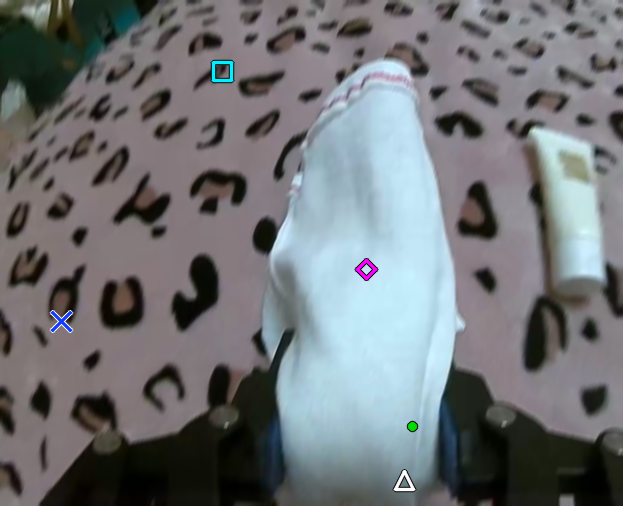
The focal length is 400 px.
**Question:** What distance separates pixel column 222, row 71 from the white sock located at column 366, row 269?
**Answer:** It's about 0.274 m.

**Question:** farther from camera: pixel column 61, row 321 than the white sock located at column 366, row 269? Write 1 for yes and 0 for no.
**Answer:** 1

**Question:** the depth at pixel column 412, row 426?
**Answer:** Its depth is about 0.075 m.

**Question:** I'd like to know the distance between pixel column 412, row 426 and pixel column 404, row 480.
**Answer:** It comes to 0.013 m.

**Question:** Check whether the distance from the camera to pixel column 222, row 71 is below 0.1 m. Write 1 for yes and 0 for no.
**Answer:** 0

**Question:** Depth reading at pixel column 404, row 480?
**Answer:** 0.074 m or so.

